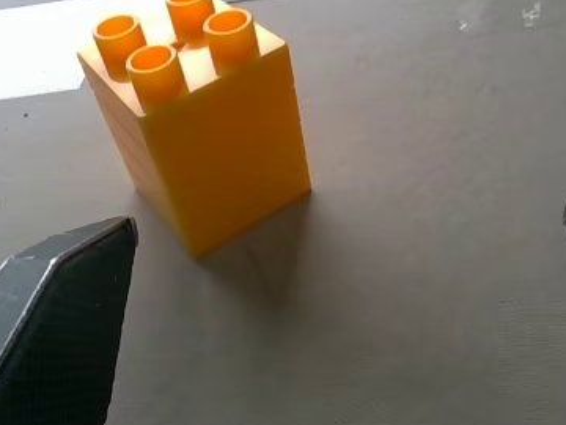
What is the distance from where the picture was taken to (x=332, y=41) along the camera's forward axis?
0.207 meters

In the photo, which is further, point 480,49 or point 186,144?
point 480,49

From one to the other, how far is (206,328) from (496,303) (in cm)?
6.0

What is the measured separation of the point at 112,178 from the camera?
0.569ft

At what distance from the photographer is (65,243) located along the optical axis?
0.270ft

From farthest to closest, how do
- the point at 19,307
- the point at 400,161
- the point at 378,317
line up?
1. the point at 400,161
2. the point at 378,317
3. the point at 19,307

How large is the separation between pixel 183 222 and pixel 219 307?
0.068ft

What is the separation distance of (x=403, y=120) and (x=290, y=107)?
45 millimetres

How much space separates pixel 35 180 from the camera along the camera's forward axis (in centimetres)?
17.9

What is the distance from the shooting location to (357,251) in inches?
5.56

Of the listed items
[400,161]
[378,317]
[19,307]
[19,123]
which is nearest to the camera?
[19,307]

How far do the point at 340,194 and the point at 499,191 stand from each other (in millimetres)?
38

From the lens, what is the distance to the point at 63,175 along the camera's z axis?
0.178 m

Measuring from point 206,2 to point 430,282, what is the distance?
7.8cm

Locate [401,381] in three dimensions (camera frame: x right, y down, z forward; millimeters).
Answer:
(22, 32, 116)

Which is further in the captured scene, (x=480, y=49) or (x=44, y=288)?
(x=480, y=49)

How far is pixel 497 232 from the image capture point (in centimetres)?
13.6

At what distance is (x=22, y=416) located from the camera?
0.064m

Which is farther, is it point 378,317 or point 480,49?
point 480,49

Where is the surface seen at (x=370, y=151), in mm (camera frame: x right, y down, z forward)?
(23, -16, 164)

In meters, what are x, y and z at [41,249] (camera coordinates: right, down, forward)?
(-0.031, 0.005, 0.080)

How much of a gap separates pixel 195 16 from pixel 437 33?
0.096 m

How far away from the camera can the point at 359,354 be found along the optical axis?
12.2cm
